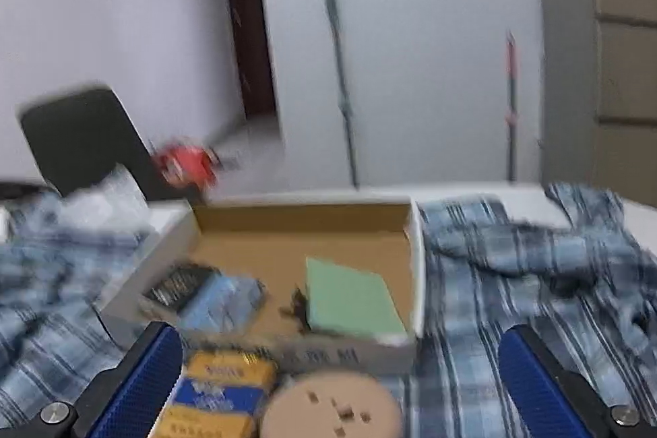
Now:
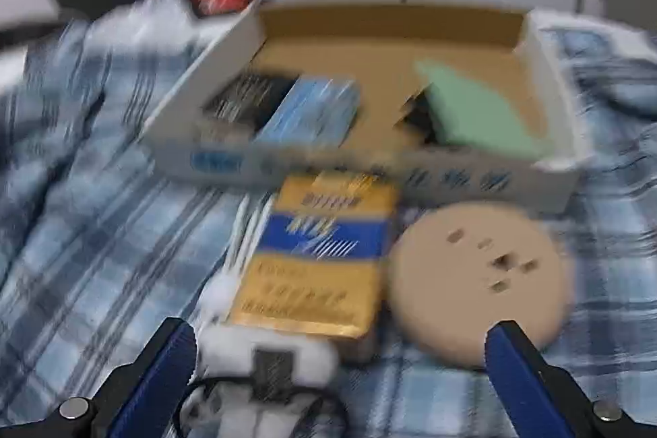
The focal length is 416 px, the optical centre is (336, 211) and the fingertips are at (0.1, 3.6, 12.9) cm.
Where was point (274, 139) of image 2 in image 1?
[191, 323]
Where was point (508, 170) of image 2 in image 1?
[355, 348]
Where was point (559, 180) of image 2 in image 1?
[400, 351]
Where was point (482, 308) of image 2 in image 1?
out of view
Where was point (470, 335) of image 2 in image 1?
out of view
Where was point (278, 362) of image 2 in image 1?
out of view
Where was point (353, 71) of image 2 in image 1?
[258, 267]
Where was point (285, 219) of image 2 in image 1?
[193, 383]
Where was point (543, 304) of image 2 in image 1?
out of view
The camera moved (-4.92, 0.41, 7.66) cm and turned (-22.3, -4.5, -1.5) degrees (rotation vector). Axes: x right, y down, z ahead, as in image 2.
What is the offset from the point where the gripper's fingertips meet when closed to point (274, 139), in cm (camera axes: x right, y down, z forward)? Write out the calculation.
In image 1: (191, 323)
Lens distortion: too large to triangulate
Depth by eye ≈ 21.7 cm
Right of the camera = (x - centre x) * depth / focal length = (274 - 336) * 21.7 / 416 = -3.2 cm
Down from the camera = (y - centre y) * depth / focal length = (139 - 211) * 21.7 / 416 = -3.8 cm
Offset = (right, down, depth) - fingertips = (-3.2, -3.8, 21.7) - (0.1, 3.6, 12.9) = (-3.3, -7.4, 8.8) cm
Between the fingers? no
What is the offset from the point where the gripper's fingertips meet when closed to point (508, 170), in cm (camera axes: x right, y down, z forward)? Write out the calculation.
In image 1: (355, 348)
Lens distortion: too large to triangulate
Depth by eye ≈ 17.8 cm
Right of the camera ≈ 7.9 cm
Down from the camera ≈ -1.9 cm
Offset = (right, down, depth) - fingertips = (7.9, -1.9, 17.8) - (0.1, 3.6, 12.9) = (7.8, -5.5, 4.9) cm
Between the fingers? no
